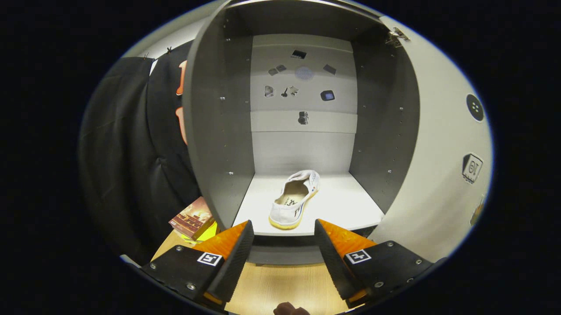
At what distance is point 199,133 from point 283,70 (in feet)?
1.271

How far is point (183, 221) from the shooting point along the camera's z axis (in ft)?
1.480

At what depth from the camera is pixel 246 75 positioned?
1.125 feet

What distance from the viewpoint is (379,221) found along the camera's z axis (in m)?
0.269

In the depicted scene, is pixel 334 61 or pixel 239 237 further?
pixel 334 61

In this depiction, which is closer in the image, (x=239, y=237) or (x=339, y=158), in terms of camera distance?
(x=239, y=237)

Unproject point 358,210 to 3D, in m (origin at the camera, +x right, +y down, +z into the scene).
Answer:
(0.191, 0.140, 0.320)

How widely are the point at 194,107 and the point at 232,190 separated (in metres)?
0.212

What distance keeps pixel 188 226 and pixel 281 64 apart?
777 mm

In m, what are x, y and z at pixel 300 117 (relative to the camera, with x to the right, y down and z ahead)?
(0.050, -0.172, 0.450)

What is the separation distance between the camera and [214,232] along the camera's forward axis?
46.7 centimetres

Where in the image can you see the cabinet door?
(443, 153)

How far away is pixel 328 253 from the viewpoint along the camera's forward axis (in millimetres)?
89

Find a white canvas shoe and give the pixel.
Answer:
(294, 200)

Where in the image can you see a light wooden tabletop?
(280,284)

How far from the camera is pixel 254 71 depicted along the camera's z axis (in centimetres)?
38.0

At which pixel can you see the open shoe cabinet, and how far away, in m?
(218, 131), 0.233 m

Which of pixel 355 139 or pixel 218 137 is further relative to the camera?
pixel 355 139

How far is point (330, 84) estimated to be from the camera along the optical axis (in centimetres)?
39.9

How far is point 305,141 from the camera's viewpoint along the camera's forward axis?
0.486 metres

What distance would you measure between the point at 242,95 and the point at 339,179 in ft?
1.446
